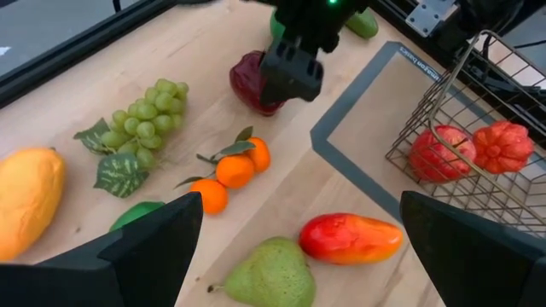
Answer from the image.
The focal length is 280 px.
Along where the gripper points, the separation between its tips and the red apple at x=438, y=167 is 240 millimetres.
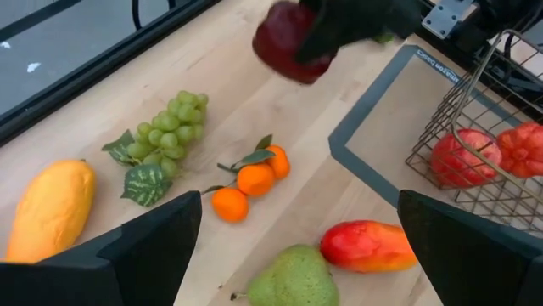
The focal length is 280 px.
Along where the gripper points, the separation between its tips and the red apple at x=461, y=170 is 226 millimetres.
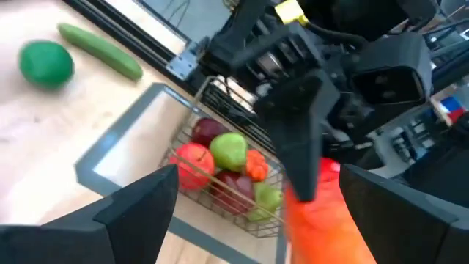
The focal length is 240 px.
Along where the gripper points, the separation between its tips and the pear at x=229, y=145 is 302 millimetres.
